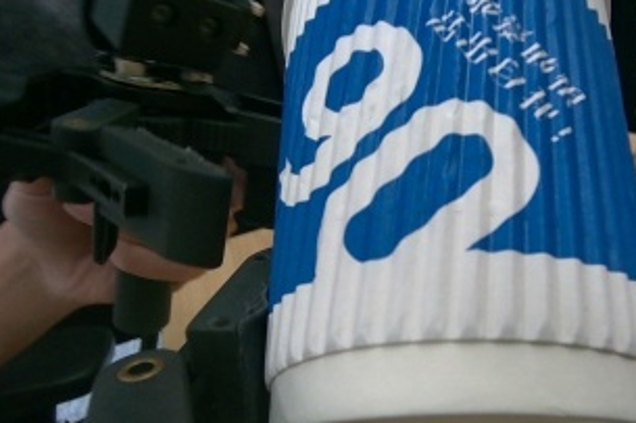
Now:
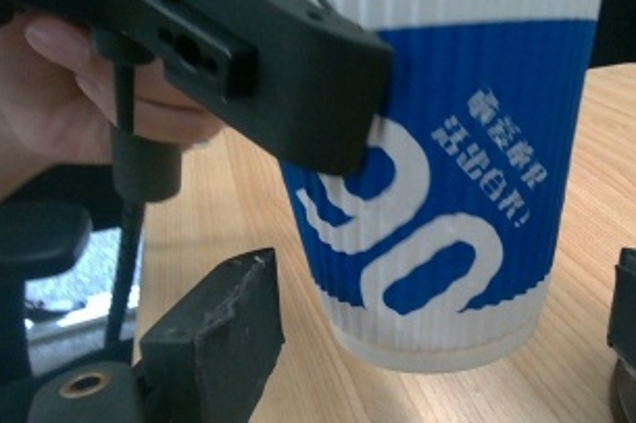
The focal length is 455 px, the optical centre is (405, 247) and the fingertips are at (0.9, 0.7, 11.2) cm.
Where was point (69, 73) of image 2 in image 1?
[88, 229]
